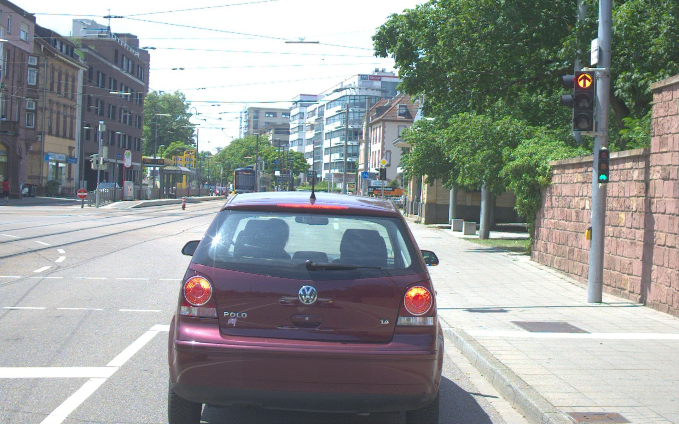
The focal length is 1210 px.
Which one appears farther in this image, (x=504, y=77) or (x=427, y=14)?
(x=504, y=77)

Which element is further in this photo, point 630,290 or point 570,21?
point 570,21

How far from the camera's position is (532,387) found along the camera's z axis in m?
8.96

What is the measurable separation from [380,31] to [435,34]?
267 cm

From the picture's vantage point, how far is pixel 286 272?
6.90 metres

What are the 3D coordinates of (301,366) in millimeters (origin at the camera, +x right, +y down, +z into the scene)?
(-198, 868, 6646)

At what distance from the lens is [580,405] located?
8.15 metres

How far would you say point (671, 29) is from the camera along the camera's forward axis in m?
21.3

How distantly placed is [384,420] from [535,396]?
182cm

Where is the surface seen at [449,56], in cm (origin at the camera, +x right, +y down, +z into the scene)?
(255, -342, 2758)

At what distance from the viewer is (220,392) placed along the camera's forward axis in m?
6.72

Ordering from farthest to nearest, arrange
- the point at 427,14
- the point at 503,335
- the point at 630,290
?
1. the point at 427,14
2. the point at 630,290
3. the point at 503,335

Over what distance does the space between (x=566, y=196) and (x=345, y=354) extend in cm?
1662

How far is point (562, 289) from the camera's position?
1899 cm

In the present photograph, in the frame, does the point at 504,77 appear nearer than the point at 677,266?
No

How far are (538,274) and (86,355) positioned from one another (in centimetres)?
1263

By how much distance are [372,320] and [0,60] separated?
68.7 meters

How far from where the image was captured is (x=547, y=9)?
26.8 meters

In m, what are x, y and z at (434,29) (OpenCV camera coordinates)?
(2.23, -4.04, 27.70)

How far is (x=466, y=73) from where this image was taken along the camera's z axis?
30.7 meters

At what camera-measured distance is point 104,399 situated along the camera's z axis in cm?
823

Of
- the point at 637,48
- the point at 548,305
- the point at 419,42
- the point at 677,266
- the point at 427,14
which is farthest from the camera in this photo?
the point at 419,42

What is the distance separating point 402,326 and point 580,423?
1.44 m
